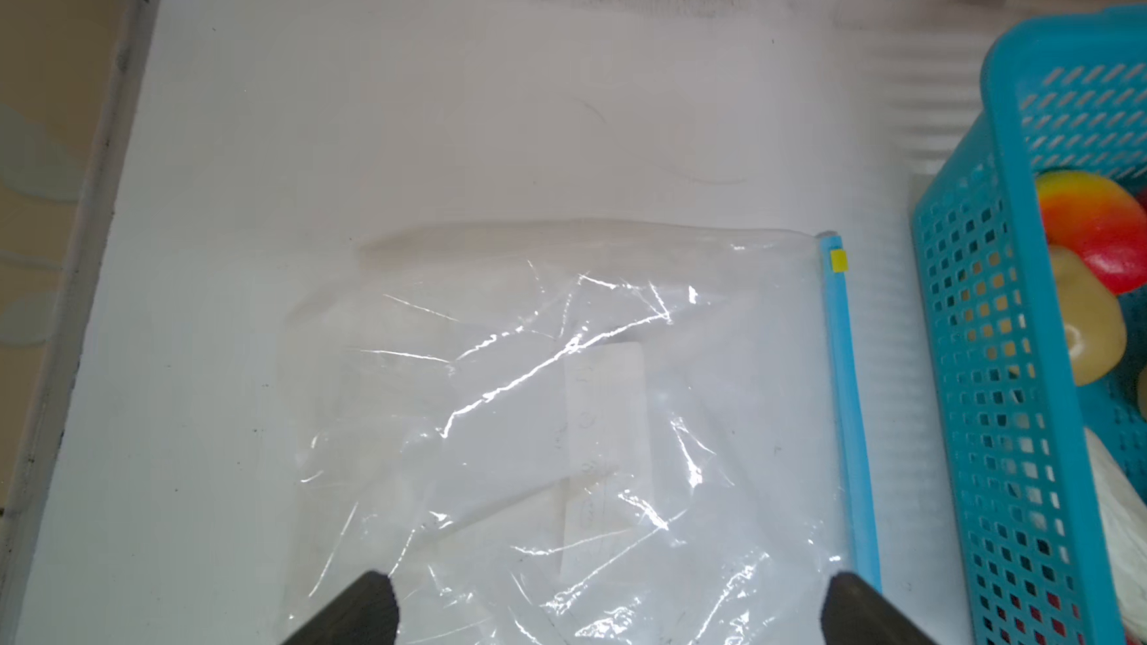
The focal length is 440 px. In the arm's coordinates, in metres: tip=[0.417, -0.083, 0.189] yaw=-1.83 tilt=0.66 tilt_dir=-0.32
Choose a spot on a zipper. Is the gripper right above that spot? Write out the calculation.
Zipper: at (846, 418)
Going straight down, the gripper lands at: (591, 499)
Gap right in the picture ≈ 0.160 m
Gap up in the picture ≈ 0.044 m
Picture right, in the arm's axes = (cos(yaw), sin(yaw)) = (cos(-1.83), sin(-1.83)) = (-0.256, -0.967)
Picture up, in the arm's axes = (-sin(yaw), cos(yaw)) = (0.967, -0.256)
Move = gap right * picture right + gap up * picture up = 0.160 * (-0.256, -0.967) + 0.044 * (0.967, -0.256) = (0.002, -0.166) m
Goal = tip + move = (0.417, -0.083) + (0.002, -0.166) = (0.419, -0.249) m
Distance to move = sqrt(0.002^2 + (-0.166)^2) = 0.166 m
Lined up (within 0.02 m)? 0.166 >= 0.02, so no
